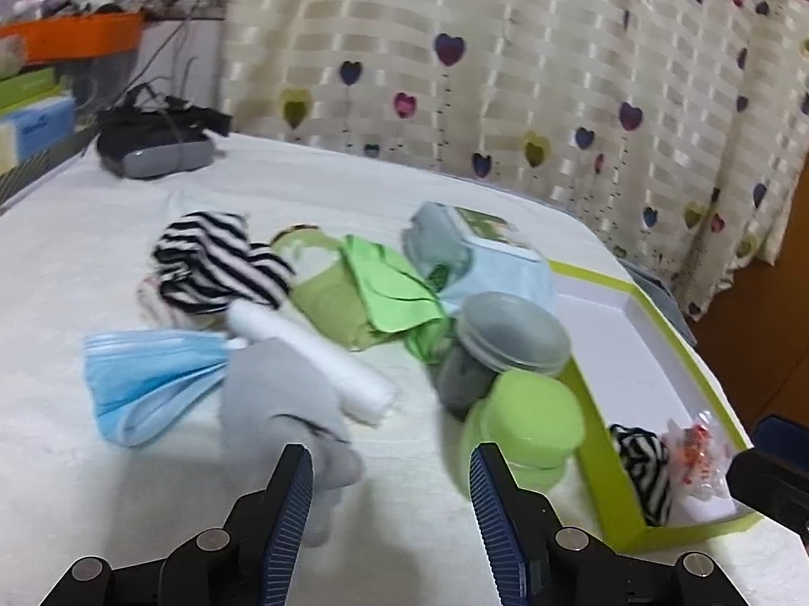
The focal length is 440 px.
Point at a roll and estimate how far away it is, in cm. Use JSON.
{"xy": [367, 396], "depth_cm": 22.1}
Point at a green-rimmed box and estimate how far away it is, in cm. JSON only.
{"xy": [589, 299], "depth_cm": 42.1}
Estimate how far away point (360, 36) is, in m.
0.608
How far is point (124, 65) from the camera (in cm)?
61.8
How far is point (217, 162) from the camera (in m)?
0.491
